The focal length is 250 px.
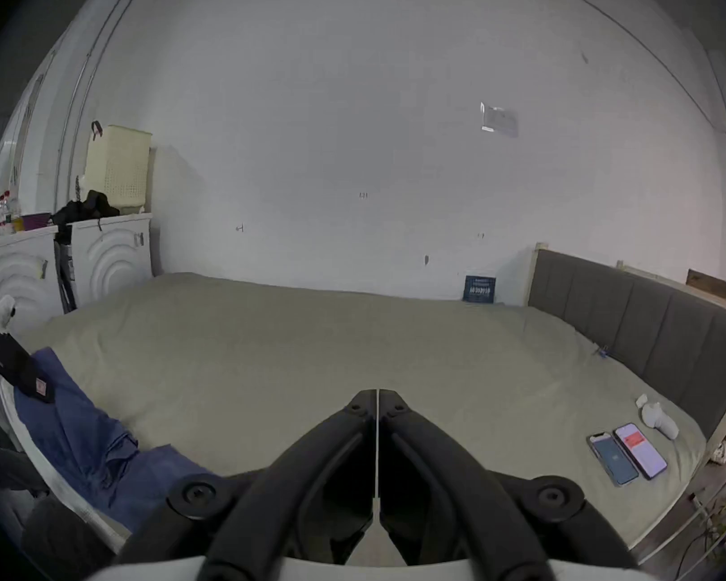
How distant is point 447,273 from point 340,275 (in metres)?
0.549

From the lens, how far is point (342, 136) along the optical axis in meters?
1.095

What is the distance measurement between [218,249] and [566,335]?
5.547 feet

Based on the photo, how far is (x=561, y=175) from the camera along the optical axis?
1.064 meters

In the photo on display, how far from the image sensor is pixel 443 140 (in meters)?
1.074

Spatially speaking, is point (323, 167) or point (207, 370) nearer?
point (207, 370)

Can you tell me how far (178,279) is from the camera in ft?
3.717

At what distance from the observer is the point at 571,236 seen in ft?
3.791

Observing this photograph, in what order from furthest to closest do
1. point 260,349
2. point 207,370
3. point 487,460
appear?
point 260,349
point 207,370
point 487,460

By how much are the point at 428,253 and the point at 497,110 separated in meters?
0.890

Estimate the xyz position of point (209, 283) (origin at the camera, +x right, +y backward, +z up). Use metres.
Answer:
(-0.781, -1.150, 0.026)

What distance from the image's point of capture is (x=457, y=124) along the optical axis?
3.428ft

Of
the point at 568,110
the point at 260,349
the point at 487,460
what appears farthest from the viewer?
the point at 568,110

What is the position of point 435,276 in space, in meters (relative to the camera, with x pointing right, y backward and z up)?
(0.369, -1.260, 0.071)

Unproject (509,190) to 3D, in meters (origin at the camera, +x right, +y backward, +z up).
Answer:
(0.761, -1.119, 0.522)

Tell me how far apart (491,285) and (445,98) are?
1.025 m

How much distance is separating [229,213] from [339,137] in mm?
702

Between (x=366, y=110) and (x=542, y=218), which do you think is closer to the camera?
(x=366, y=110)

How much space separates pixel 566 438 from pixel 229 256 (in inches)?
60.85

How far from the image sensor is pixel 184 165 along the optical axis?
1.150 metres

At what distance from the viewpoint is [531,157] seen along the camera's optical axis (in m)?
1.057

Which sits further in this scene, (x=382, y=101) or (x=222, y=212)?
(x=222, y=212)

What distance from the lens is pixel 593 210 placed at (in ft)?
3.596
